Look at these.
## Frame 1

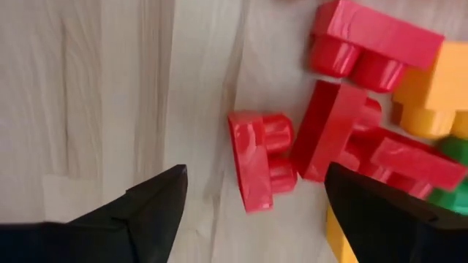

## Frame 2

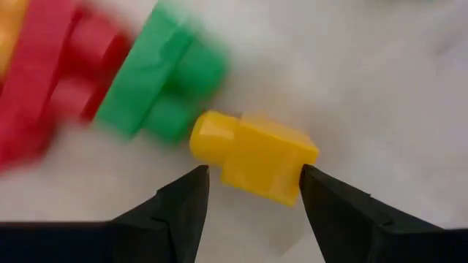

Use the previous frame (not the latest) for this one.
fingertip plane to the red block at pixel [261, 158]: 3.8cm
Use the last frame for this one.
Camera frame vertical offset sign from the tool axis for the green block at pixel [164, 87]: up
